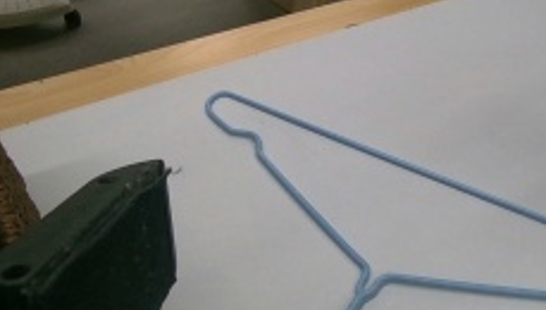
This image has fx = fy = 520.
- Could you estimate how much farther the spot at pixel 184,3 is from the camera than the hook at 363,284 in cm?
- ~165.7 centimetres
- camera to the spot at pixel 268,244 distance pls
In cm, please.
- ~32.0 centimetres
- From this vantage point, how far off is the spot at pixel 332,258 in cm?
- ~30.8 centimetres
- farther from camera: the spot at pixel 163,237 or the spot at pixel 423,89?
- the spot at pixel 423,89
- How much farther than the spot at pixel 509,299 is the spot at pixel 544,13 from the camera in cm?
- ~28.3 centimetres
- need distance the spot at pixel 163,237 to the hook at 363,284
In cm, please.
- ~22.1 centimetres
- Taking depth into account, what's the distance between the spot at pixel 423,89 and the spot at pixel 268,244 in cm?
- ~21.5 centimetres
